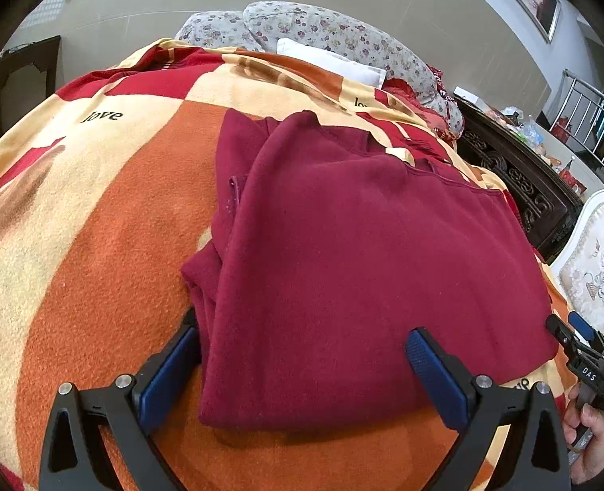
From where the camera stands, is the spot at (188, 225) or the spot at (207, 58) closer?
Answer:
The spot at (188, 225).
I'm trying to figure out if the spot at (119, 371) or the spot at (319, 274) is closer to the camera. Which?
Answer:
The spot at (119, 371).
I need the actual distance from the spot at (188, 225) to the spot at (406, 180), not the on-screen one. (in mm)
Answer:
Roughly 207 mm.
